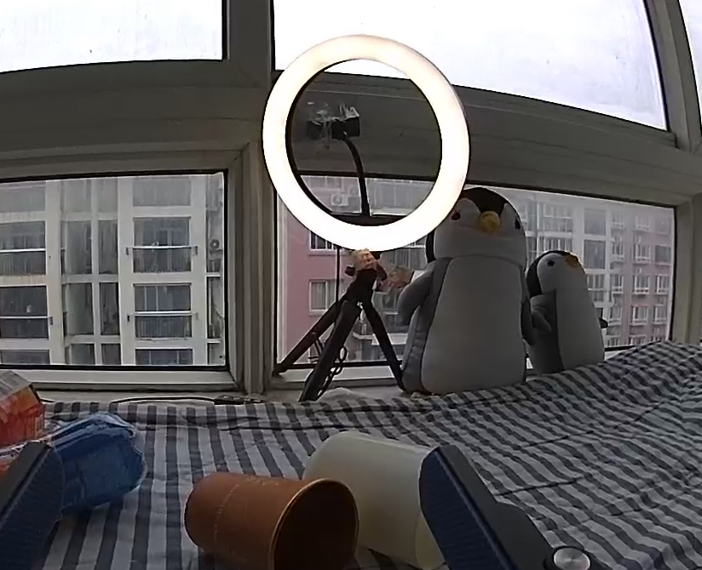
### How far is the surface at column 489, row 128 from me, looking through this camera? Reply in plain English.
76.2 cm.

### The surface at column 19, row 397 and the surface at column 577, row 318: which is further from the camera? Reply in plain English.
The surface at column 577, row 318 is more distant.

### Give me the depth of the surface at column 296, row 247. Reply in plain English.
The camera is 73.2 cm from the surface at column 296, row 247.

### Depth of the surface at column 417, row 348 from the viewer? Reply in plain English.
71.3 cm or so.

### Measure the surface at column 639, row 20 to the surface at column 417, row 348, straight line. Reply in plain English.
That's roughly 90.4 cm.

### Next: depth of the surface at column 639, row 20 minus depth of the surface at column 163, row 393. Reply in plain English.
26.8 cm, approximately.

### how far apart the surface at column 163, row 393 and the surface at column 489, row 128
Reply in plain English.
61.3 cm

